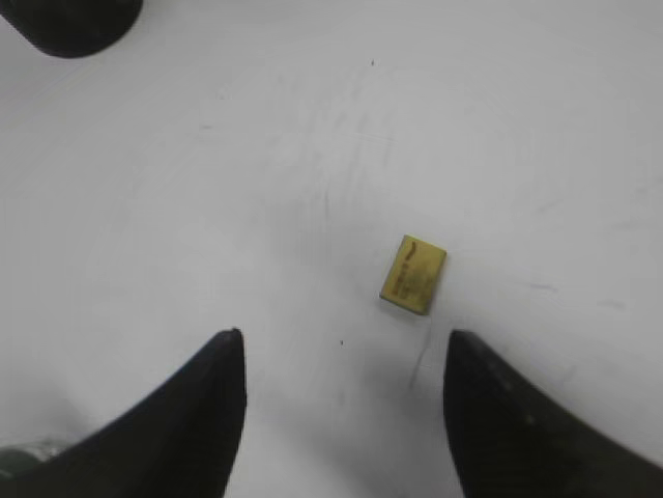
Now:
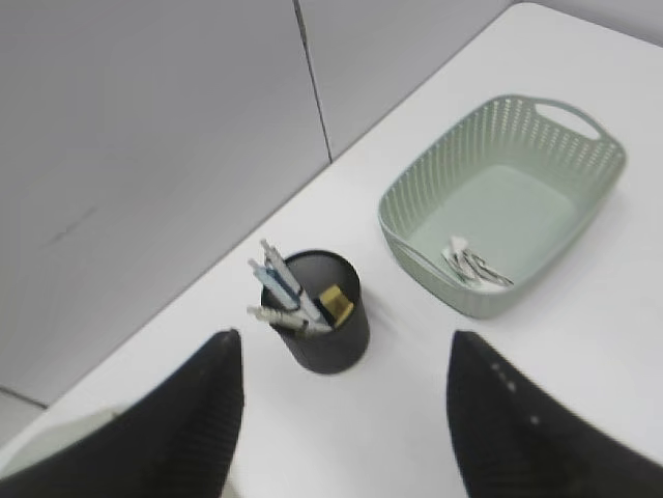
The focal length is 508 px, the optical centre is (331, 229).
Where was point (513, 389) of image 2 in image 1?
on the gripper
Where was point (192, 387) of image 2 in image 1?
on the gripper
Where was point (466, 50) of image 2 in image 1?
out of view
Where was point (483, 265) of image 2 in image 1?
out of view
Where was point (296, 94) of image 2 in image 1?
out of view
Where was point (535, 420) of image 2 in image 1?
on the gripper
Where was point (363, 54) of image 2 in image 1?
out of view
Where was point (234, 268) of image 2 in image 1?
out of view
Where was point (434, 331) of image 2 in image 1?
out of view
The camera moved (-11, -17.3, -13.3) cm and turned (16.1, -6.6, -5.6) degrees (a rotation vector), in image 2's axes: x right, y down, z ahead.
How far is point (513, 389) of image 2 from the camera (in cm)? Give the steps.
In image 1: it moves with the camera, so can't triangulate
Estimated depth ~ 8.9 cm
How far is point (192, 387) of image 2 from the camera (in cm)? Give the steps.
In image 1: it moves with the camera, so can't triangulate
Estimated depth ~ 9.0 cm
